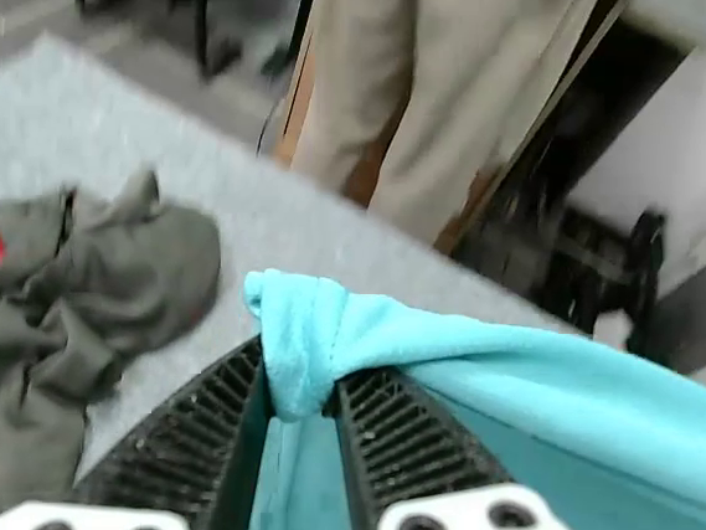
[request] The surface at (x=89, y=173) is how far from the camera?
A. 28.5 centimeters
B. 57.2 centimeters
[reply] B.
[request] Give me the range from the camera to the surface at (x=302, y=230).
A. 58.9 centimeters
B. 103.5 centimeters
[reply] A.
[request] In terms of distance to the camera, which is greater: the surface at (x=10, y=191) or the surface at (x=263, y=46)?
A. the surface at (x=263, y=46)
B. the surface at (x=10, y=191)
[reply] A.
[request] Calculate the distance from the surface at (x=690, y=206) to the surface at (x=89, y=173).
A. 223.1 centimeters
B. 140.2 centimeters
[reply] B.
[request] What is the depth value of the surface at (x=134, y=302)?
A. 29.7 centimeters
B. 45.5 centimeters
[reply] B.
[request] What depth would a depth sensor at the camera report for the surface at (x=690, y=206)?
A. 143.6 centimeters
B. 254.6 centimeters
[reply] A.
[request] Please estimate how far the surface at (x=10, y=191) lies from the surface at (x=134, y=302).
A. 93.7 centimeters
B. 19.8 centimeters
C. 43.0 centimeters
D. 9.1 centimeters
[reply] B.
